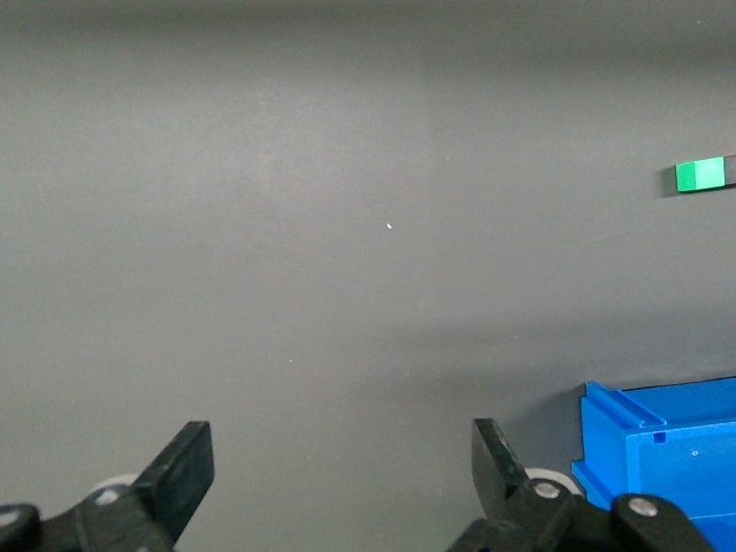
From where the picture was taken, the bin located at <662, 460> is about 24.7 inches away.
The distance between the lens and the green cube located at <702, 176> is 21.9 inches.
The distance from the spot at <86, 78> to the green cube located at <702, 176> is 30.9 inches.
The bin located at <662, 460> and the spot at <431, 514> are 13.3 inches apart.
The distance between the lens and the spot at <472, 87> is 22.2 inches.
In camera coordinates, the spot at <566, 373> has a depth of 24.1 inches.
